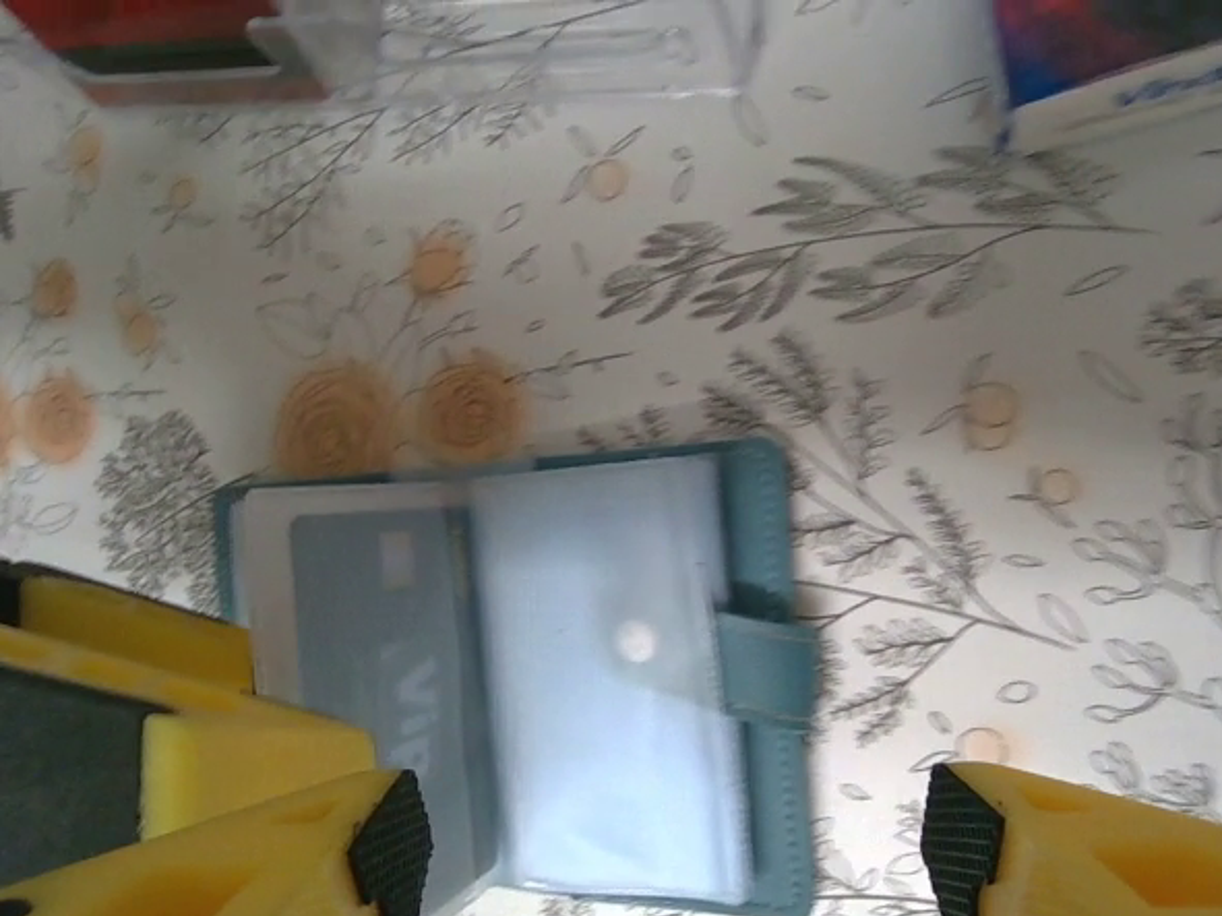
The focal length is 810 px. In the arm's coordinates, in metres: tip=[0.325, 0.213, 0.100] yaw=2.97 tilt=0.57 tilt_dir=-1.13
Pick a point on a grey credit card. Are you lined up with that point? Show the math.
Grey credit card: at (383, 615)
Where the gripper would land: (803, 673)
Error right in the image: about -0.083 m
Error up in the image: about 0.013 m
Image right, in the arm's axes = (cos(yaw), sin(yaw)) = (cos(2.97), sin(2.97)) = (-0.985, 0.171)
Image up, in the arm's axes = (-sin(yaw), cos(yaw)) = (-0.171, -0.985)
Move = error right * image right + error up * image up = -0.083 * (-0.985, 0.171) + 0.013 * (-0.171, -0.985) = (0.080, -0.027) m
New position = tip + move = (0.325, 0.213) + (0.080, -0.027) = (0.405, 0.186) m
Distance to move = sqrt(0.080^2 + (-0.027)^2) = 0.084 m
Lined up (within 0.02 m)? 0.084 >= 0.02, so no
